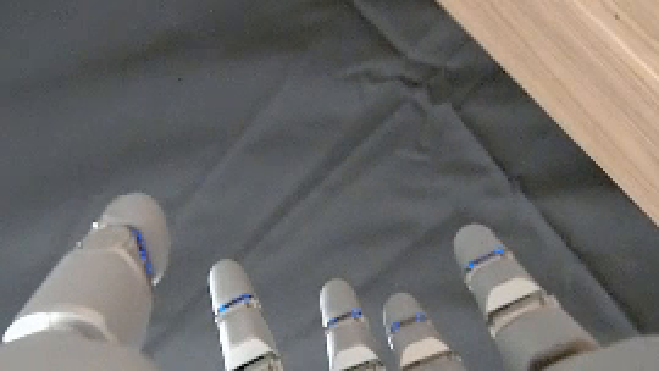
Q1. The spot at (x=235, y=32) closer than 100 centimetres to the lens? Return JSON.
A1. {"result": true}

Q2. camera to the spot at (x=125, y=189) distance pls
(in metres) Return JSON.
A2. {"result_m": 0.637}

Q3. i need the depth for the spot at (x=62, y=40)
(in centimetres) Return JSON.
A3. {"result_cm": 66.8}

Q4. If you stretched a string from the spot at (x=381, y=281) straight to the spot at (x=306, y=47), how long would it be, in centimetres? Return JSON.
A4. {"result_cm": 23.7}

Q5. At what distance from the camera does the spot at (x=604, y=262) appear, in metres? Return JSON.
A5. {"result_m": 0.522}

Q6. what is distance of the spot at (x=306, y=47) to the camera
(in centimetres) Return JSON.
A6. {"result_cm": 59.9}

